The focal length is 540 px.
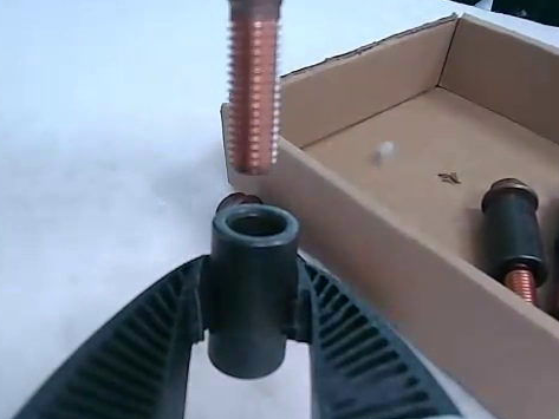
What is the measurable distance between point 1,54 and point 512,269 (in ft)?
1.249

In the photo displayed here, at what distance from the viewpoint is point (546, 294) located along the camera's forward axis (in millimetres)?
199

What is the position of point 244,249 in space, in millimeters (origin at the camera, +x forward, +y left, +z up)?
(117, 8, -9)

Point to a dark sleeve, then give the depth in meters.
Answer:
[252, 300], 0.120 meters

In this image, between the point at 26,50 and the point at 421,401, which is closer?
the point at 421,401

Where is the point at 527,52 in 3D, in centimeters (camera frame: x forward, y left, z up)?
(27.0, -12.2, 7.7)

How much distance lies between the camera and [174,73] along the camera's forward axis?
35.8 centimetres

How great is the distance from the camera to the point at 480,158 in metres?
0.269

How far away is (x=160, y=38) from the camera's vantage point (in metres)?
0.408

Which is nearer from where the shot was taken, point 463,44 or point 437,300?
point 437,300

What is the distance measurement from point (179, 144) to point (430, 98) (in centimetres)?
14.7

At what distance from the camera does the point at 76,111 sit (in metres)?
0.323

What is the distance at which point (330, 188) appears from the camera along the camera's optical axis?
0.188m

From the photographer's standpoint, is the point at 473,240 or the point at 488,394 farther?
the point at 473,240

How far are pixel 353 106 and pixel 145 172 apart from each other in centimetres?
11.3

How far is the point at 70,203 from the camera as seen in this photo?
254 mm

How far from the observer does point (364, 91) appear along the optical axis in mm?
281

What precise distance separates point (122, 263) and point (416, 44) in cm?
18.7
